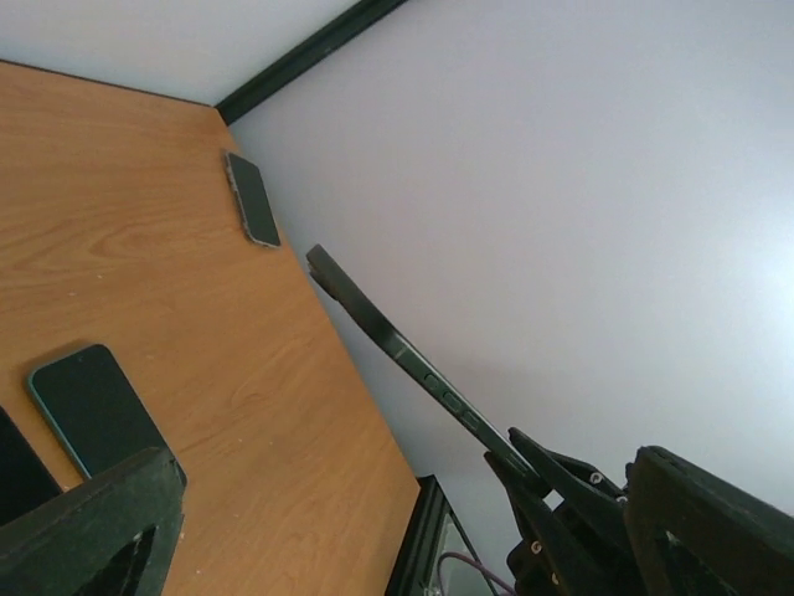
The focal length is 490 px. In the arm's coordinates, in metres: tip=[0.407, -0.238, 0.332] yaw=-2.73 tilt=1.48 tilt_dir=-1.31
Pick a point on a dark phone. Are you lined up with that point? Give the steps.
Dark phone: pixel (29, 484)
Spot straight below the gripper: left of the picture
Gap right in the picture ≈ 0.038 m
Gap up in the picture ≈ 0.129 m
Picture right, in the arm's axes = (cos(yaw), sin(yaw)) = (cos(-2.73), sin(-2.73)) = (-0.916, -0.400)
Picture up, in the arm's axes = (-sin(yaw), cos(yaw)) = (0.400, -0.916)
Move = gap right × picture right + gap up × picture up = 0.038 × (-0.916, -0.400) + 0.129 × (0.400, -0.916) = (0.017, -0.133) m
Goal = tip + move = (0.407, -0.238) + (0.017, -0.133) = (0.424, -0.371) m
Length of the move = √(0.017² + (-0.133)²) = 0.134 m
Lined up (within 0.02 m)? 0.134 ≥ 0.02, so no
